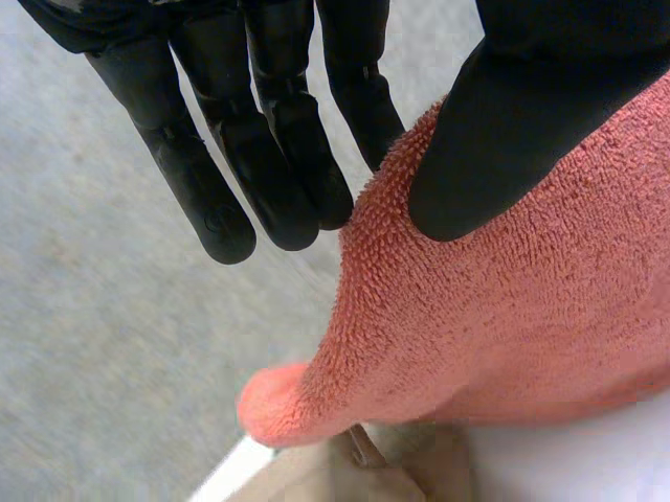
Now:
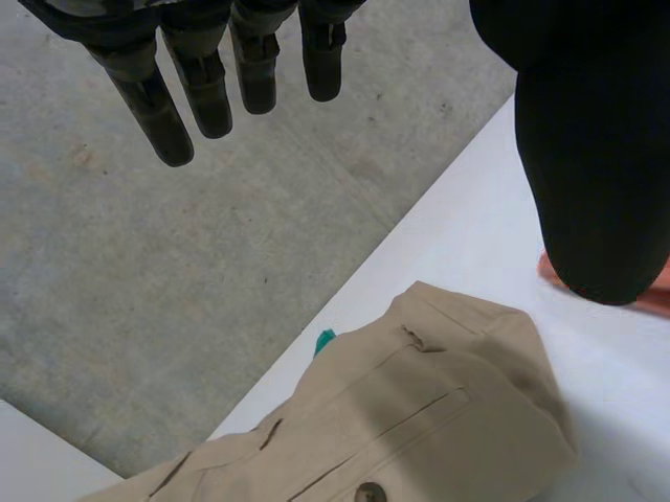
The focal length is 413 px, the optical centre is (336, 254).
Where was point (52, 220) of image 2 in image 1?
[19, 310]
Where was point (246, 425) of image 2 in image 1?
out of view
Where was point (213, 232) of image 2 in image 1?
[179, 322]
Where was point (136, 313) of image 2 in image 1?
[95, 403]
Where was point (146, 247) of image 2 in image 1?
[111, 337]
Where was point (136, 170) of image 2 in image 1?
[108, 263]
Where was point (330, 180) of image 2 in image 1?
[292, 273]
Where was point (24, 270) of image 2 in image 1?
out of view
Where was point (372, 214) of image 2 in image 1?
[330, 305]
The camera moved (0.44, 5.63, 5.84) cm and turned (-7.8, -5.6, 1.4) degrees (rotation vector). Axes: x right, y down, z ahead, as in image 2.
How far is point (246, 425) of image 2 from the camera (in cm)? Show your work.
Same point in image 1: out of view, so can't triangulate
Depth ~ 55.6 cm
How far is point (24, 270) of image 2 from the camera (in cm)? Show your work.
Same point in image 1: out of view, so can't triangulate
Depth ~ 56.2 cm
